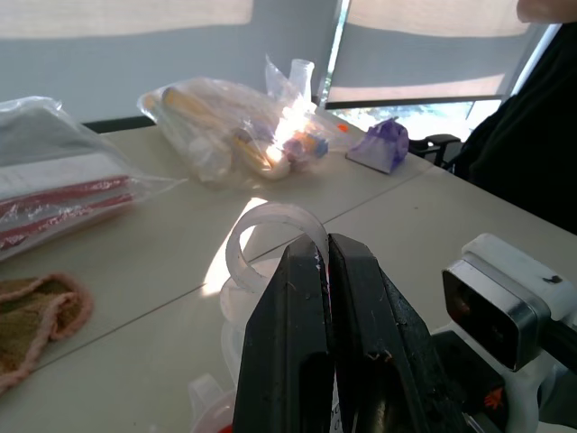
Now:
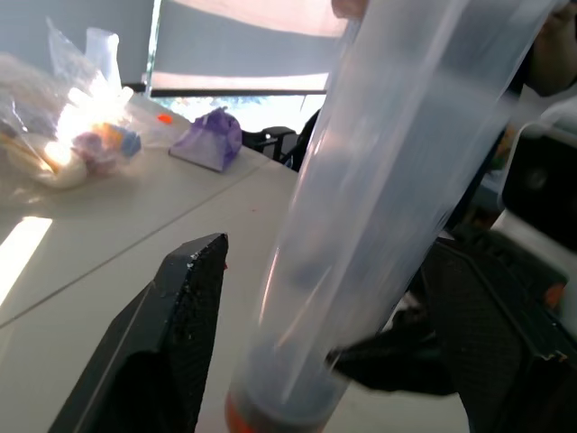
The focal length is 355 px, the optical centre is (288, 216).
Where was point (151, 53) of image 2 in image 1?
[330, 72]
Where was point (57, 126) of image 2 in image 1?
[274, 135]
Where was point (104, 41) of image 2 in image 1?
[303, 69]
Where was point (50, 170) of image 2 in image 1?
[269, 165]
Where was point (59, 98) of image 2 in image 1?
[276, 114]
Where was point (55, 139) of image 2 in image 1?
[272, 144]
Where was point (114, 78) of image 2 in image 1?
[308, 96]
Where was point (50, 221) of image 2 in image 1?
[266, 202]
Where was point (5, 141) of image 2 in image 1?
[242, 145]
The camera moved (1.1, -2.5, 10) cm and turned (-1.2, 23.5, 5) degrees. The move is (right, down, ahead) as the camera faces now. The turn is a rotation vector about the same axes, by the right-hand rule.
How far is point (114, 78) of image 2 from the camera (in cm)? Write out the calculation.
Same point in image 1: (308, 96)
Lens distortion: small
Corrected for the turn = (308, 96) rotated by (1.2, -23.5, -5) degrees = (144, 84)
Disparity in x = 144 - 114 = 30 px
Pixels from centre = 144 - 288 = -144 px
Depth = (focal length * move right - pixels from centre * move ahead) / disparity = (355 * 1.1 - (-144) * 10) / 30 = (390.5 - (-1440)) / 30 = 1830.5 / 30 = 61.0 cm
